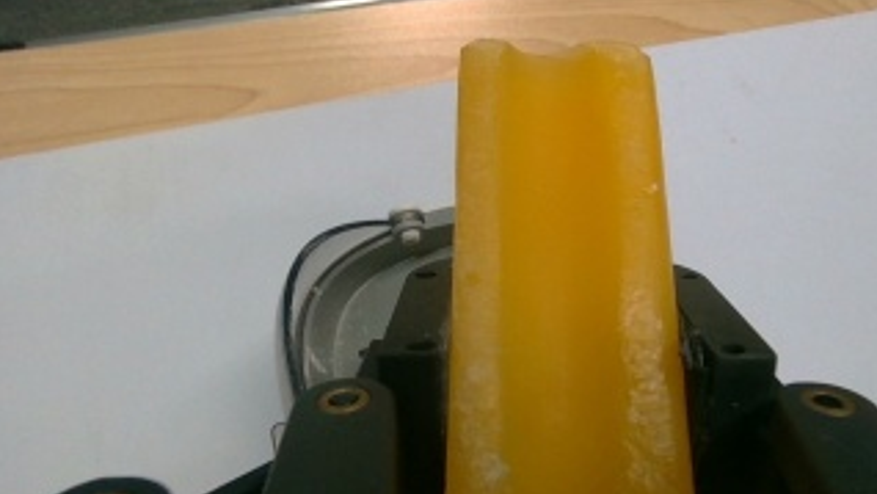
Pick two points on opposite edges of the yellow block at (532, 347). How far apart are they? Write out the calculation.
Actual span ≈ 3.1 cm
Edge pixels: (450, 347), (677, 347)
Apparent span = 677 - 450 = 227 px
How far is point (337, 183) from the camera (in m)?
0.215
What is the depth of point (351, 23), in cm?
25.7
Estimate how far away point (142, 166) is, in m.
0.204
